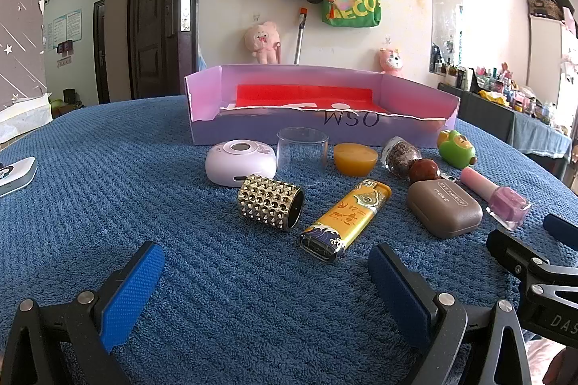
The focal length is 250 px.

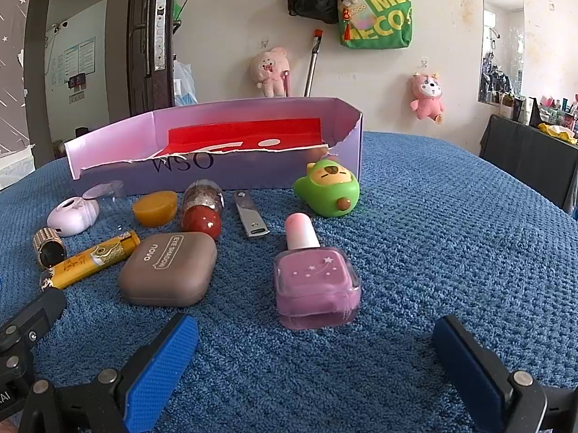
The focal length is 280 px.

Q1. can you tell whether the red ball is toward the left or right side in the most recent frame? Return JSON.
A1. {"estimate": "left"}

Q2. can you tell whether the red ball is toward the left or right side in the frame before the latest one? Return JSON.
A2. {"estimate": "right"}

